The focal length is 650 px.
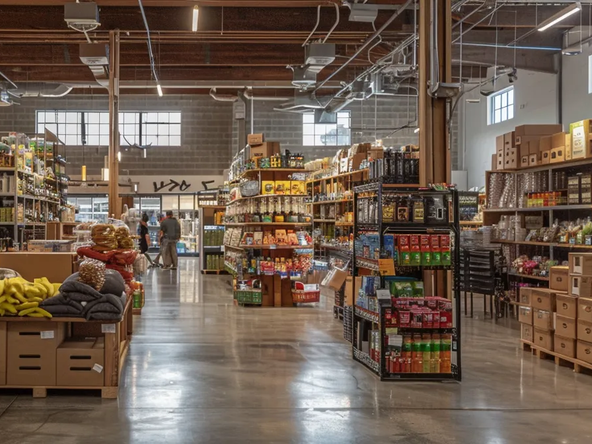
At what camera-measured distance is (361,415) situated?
15.0ft

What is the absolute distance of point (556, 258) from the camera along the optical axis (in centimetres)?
933

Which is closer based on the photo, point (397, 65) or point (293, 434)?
point (293, 434)

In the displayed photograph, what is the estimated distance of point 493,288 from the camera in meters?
9.45

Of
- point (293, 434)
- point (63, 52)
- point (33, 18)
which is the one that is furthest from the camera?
point (63, 52)

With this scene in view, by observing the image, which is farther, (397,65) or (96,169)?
(96,169)

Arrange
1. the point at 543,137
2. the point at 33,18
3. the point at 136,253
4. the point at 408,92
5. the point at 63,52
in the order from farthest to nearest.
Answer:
the point at 408,92 > the point at 63,52 > the point at 33,18 > the point at 543,137 > the point at 136,253

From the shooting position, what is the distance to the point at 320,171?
560 inches

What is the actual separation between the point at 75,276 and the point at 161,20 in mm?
8261

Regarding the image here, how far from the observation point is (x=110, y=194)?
12.2m

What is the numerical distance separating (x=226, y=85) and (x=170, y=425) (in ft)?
48.2

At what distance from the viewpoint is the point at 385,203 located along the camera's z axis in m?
5.81

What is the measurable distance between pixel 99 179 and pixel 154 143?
2392 mm

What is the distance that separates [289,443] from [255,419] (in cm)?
51

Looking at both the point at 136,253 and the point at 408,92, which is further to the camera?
the point at 408,92

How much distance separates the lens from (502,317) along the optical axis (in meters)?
10.0

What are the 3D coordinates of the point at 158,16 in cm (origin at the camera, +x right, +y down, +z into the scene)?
(-255, -382, 1188)

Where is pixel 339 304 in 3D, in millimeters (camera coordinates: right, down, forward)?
(553, 1090, 8786)

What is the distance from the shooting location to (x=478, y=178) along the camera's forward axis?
2025 centimetres

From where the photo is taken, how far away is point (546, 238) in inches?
359

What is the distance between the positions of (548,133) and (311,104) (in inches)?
354

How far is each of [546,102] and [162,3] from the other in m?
10.2

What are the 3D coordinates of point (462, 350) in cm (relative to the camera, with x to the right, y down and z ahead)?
(170, 134, 718)
